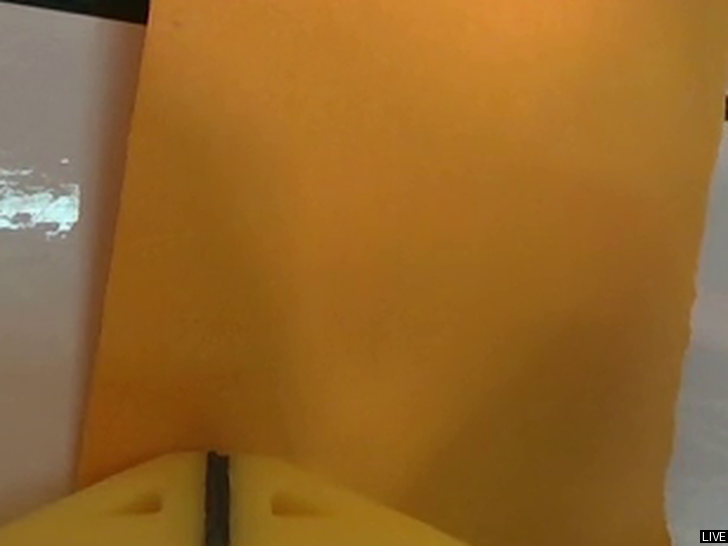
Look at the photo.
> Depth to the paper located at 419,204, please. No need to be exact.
11 centimetres
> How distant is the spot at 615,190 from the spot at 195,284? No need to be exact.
7 centimetres
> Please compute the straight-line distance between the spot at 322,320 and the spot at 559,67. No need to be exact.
4 centimetres
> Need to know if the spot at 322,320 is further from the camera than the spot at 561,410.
no
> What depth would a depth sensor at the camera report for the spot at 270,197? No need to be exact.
9 centimetres
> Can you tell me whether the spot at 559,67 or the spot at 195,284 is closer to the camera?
the spot at 195,284
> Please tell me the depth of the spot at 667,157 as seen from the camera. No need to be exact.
14 centimetres
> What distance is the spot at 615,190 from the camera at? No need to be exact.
13 centimetres
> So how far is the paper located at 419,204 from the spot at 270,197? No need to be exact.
2 centimetres
